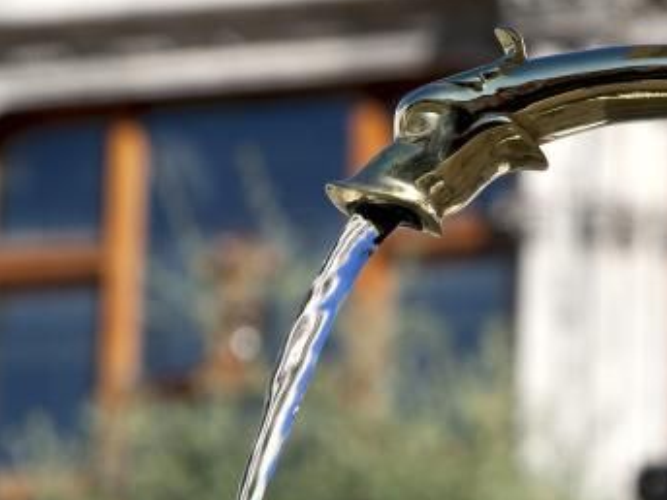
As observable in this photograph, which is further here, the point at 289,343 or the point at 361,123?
the point at 361,123

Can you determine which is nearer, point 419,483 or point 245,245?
point 419,483

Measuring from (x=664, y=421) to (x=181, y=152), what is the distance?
2.75 meters

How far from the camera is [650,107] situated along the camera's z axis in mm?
3335

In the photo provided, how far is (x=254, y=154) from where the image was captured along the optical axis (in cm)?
2008

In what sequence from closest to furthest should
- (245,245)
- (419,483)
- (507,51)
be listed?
(507,51), (419,483), (245,245)

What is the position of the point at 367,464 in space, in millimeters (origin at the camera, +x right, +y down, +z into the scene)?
(108, 684, 16017)

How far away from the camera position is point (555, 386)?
18.7m

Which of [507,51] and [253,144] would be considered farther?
[253,144]

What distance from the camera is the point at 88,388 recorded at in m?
20.5

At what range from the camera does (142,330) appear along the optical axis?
20.4 metres

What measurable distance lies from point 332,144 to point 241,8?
0.88m

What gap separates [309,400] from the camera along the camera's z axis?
1637 cm

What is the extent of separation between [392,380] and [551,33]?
247 centimetres

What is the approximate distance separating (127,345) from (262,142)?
99cm

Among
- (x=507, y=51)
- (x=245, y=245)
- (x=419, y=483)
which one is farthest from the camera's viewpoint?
(x=245, y=245)

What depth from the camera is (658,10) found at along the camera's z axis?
19.7 metres

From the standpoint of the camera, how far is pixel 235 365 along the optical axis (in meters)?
18.4

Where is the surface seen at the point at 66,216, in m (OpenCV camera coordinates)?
(-1.11, -0.14, 20.94)

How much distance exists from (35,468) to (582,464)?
2.17 metres

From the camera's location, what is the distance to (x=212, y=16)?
69.0 feet

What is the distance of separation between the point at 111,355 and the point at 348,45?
161cm

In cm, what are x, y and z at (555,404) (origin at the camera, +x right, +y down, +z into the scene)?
(77, 53, 1730)
